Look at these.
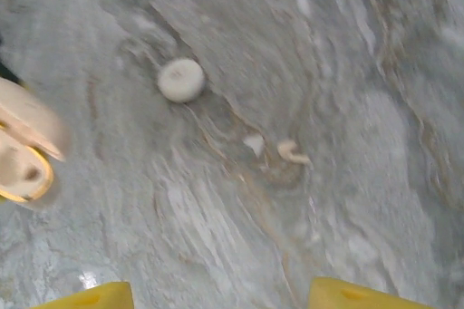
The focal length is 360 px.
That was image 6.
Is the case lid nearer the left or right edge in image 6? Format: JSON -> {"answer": "left"}
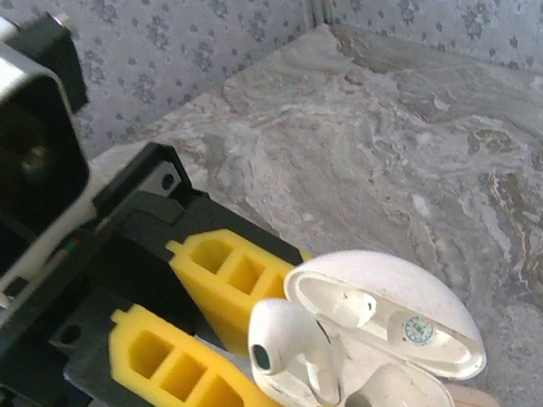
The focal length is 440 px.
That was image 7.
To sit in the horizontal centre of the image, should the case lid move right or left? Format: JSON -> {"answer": "left"}
